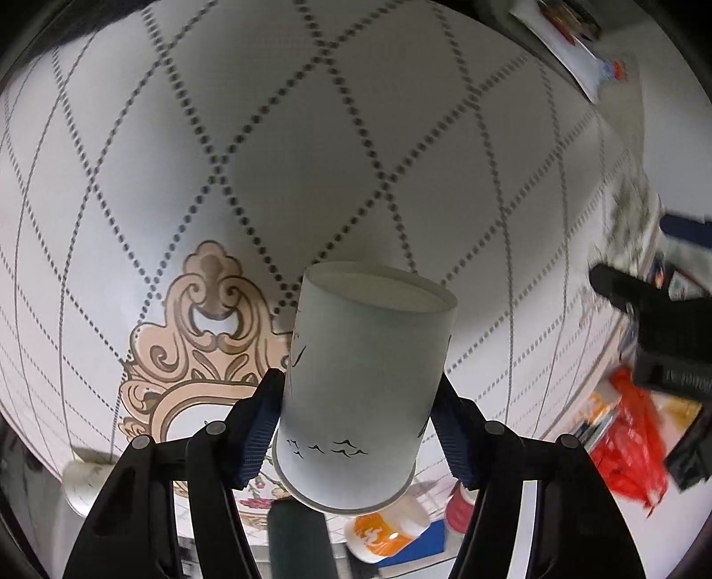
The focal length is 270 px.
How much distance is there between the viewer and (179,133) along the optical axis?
8.0 cm

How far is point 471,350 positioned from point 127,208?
0.719 ft

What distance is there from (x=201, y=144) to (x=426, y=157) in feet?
0.314

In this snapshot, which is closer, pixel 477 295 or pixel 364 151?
pixel 364 151

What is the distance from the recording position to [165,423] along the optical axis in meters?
0.162

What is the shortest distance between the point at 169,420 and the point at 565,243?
12.53 inches

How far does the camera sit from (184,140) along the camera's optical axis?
0.082 meters

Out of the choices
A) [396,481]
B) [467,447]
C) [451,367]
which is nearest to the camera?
[467,447]

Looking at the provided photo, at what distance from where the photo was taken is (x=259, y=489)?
23.1 cm

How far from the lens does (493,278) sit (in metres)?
0.149

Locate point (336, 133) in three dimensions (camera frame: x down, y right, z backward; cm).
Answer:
(-6.7, -0.6, -9.6)

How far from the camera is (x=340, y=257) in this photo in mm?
124

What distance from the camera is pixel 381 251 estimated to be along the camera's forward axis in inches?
5.00

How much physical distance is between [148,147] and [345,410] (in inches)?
5.09

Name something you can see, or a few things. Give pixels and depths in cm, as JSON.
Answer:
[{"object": "patterned tablecloth", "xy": [266, 133], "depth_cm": 9.0}, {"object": "white paper cup", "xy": [360, 382], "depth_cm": 7.8}]

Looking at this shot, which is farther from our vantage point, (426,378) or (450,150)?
(450,150)

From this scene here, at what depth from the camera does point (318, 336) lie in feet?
0.260

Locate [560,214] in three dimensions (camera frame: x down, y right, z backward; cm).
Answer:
(-5.7, 13.5, -13.5)
